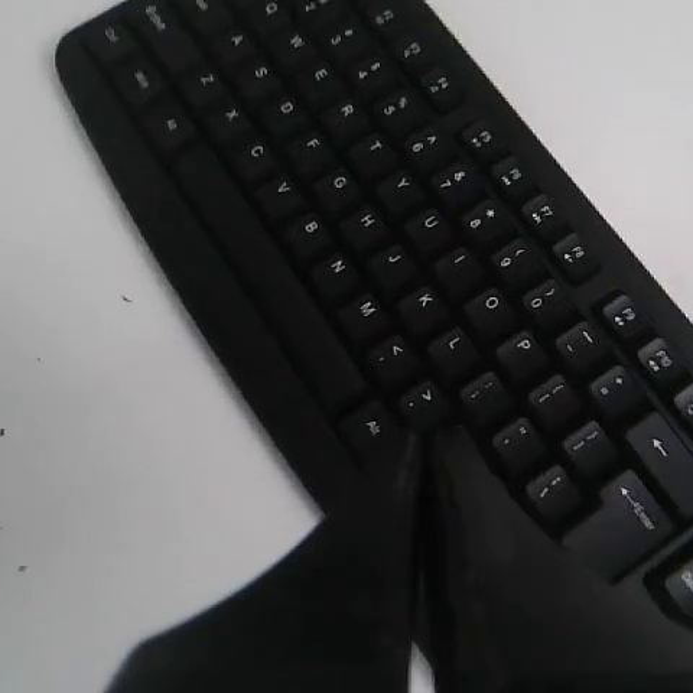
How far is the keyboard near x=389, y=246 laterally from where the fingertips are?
Left by 0.4 inches.

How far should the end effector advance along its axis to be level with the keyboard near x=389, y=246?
6.1 inches.

